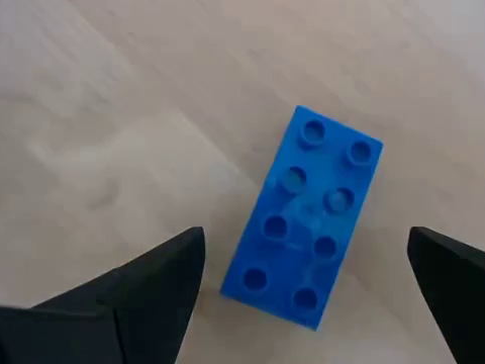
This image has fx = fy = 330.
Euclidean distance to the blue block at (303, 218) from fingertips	0.011 m.
